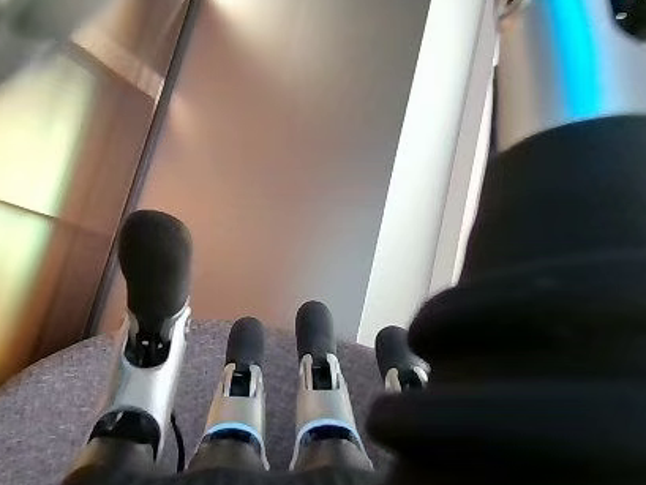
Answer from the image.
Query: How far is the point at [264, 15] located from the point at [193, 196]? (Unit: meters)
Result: It comes to 0.473 m.
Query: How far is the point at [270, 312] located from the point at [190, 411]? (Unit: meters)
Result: It comes to 0.305 m.
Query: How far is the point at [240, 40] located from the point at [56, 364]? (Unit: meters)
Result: It comes to 0.860 m.
